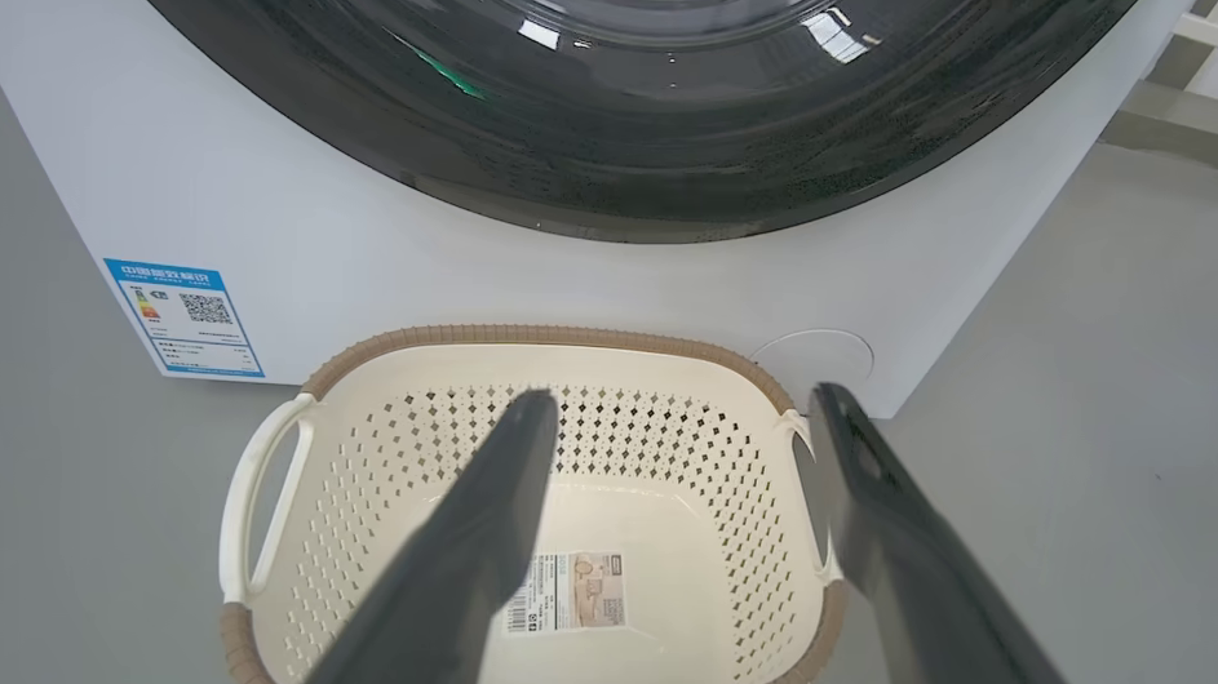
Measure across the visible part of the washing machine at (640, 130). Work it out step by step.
Real span ≈ 56.8 cm
Edges: (25, 130), (1098, 130)
Apparent span = 1098 - 25 = 1073 px
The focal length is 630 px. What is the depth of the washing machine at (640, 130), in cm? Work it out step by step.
Depth = focal length × real span / apparent span = 630 × 56.8 / 1073 = 33.3 cm
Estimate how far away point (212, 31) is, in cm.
24.6
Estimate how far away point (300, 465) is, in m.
0.31
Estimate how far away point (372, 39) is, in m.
0.26
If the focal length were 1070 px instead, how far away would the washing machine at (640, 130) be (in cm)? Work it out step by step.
Depth = focal length × real span / apparent span = 1070 × 56.8 / 1073 = 56.6 cm
